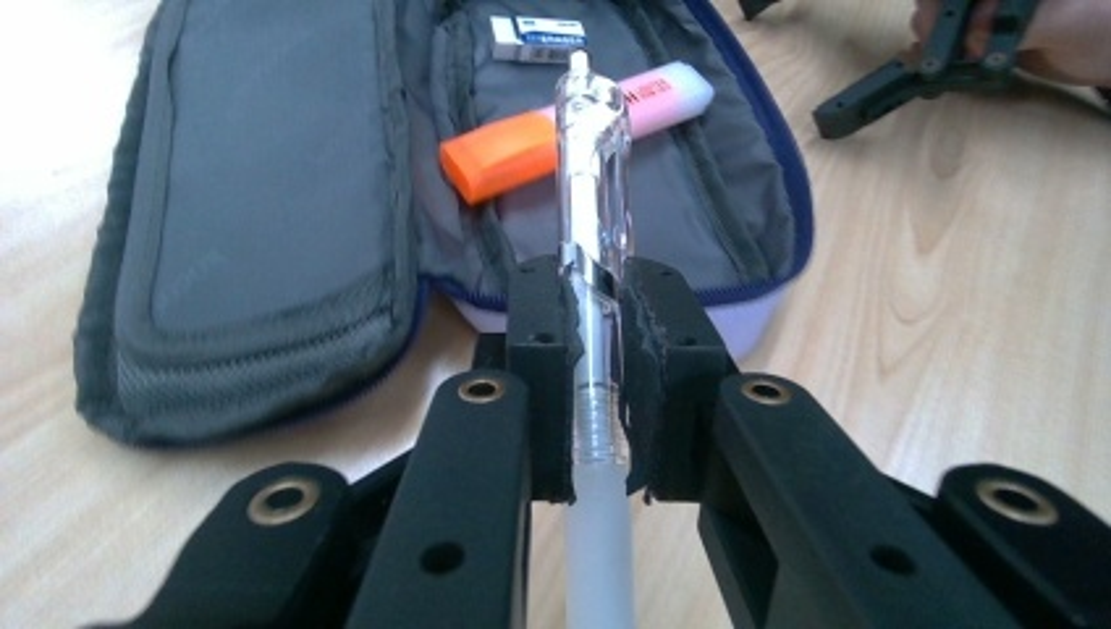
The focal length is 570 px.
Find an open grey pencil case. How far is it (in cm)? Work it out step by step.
Pixel: (265, 221)
Edge pixels: (100, 224), (813, 224)
Size in pixels = 813 − 100 = 713 px
Real size ≈ 23.5 cm
Distance = focal length × real size ÷ size in pixels = 570 × 23.5 ÷ 713 = 18.8 cm
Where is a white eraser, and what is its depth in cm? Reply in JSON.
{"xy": [543, 35], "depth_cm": 25.1}
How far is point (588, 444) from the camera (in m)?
0.09
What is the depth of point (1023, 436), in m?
0.21
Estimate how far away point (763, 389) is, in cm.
7.7
